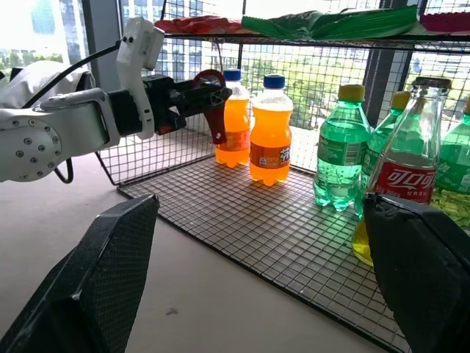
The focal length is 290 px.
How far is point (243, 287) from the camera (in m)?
0.257
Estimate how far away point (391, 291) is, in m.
0.080
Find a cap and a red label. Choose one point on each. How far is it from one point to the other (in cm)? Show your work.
Cap: pixel (275, 81), depth ≈ 40.1 cm
Red label: pixel (402, 182), depth ≈ 24.6 cm
Difference across the image ≈ 16.1 cm
Depth difference = 40.1 - 24.6 = 15.5 cm
Straight-line distance = sqrt(difference across the image^2 + depth difference^2) = sqrt(16.1^2 + 15.5^2) = 22.3 cm
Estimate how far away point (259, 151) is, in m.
0.432
